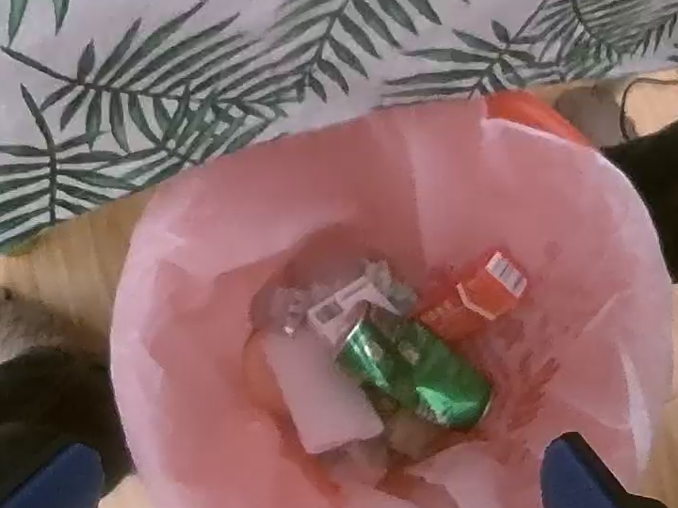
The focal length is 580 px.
Q1. On which side should I place a label so it stays clear of the red carton at (470, 297), right or left?
A1. left

Q2. If this photo were flipped top to bottom, which half would the red carton at (470, 297) appear in, left or right?
A2. right

